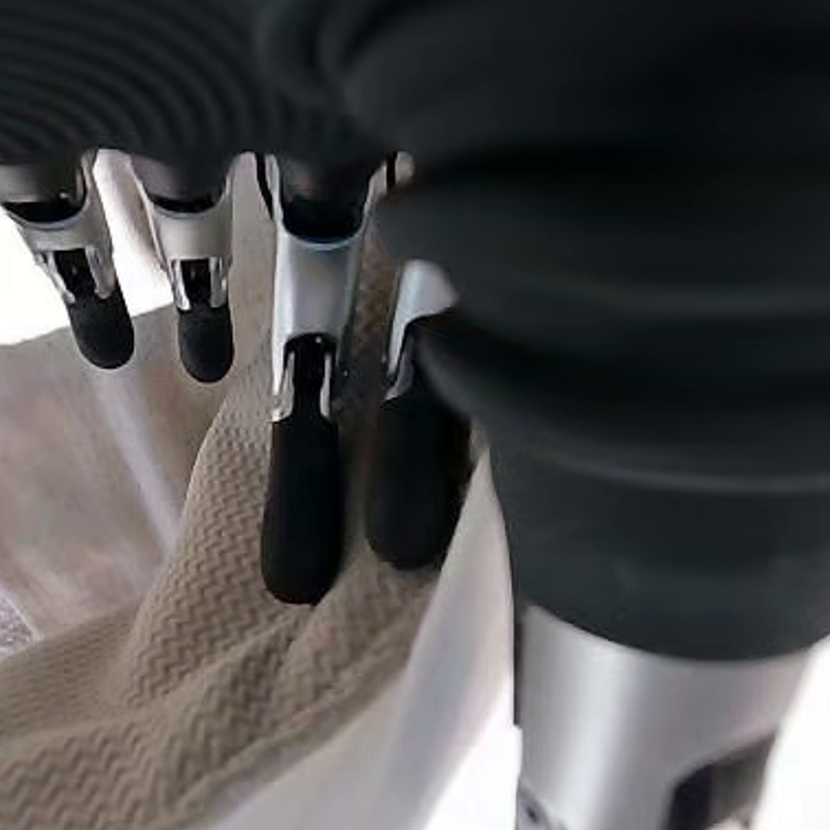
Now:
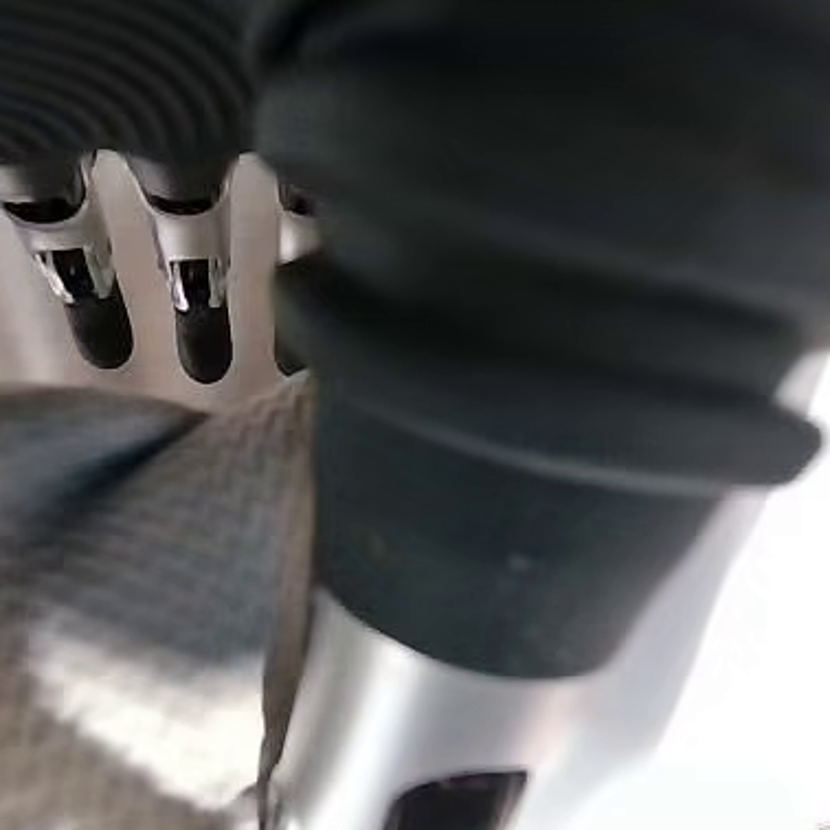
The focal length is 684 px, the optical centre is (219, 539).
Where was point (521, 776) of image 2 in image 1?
on the gripper
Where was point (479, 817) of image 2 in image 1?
on the gripper
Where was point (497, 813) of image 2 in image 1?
on the gripper
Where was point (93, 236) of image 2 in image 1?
on the gripper
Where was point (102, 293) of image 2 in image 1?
on the gripper
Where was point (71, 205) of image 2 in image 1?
on the gripper
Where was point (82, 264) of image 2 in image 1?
on the gripper
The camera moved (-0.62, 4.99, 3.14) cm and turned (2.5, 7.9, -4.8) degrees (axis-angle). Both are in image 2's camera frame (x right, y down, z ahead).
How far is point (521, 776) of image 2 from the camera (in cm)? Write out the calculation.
In image 1: it moves with the camera, so can't triangulate
Depth ~ 7.2 cm
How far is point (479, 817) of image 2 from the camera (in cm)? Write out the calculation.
In image 1: it moves with the camera, so can't triangulate
Depth ~ 7.3 cm
